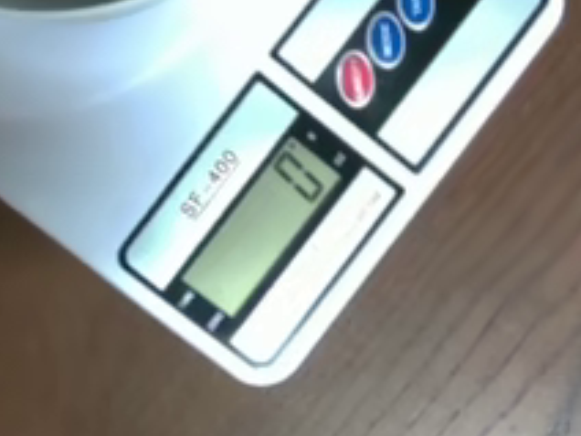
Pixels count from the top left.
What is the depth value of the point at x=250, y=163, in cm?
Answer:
roughly 25.7cm
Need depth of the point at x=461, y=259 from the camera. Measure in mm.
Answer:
roughly 280mm
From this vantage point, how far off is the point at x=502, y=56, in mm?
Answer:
roughly 271mm
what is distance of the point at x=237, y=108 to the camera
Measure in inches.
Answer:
roughly 10.1in
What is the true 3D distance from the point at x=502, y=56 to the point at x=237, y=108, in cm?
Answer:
roughly 8.1cm
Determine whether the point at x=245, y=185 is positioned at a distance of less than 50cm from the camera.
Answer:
yes
